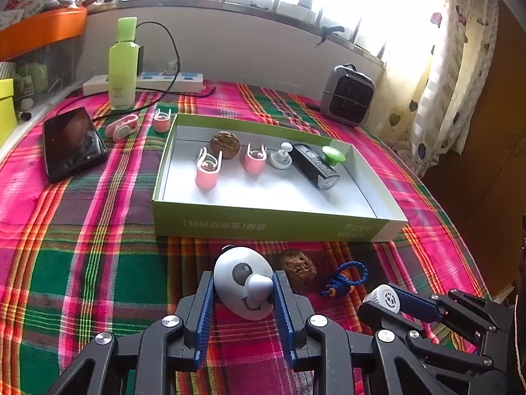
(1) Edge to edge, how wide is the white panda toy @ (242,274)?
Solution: I'd estimate 0.029 meters.
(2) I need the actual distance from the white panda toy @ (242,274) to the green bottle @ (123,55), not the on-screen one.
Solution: It comes to 0.340 meters.
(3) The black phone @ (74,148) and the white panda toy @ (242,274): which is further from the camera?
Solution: Farther: the black phone
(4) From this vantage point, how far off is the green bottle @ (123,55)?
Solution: Around 0.231 meters.
